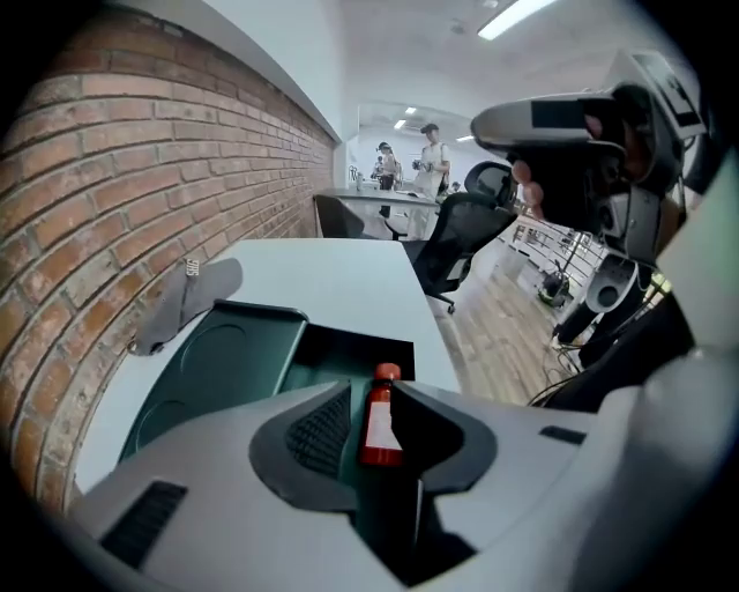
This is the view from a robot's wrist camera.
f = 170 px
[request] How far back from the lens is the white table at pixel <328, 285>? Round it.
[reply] Approx. 38 centimetres
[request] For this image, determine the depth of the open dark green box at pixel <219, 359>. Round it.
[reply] Approx. 15 centimetres
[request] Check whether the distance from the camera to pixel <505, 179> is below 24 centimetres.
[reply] No
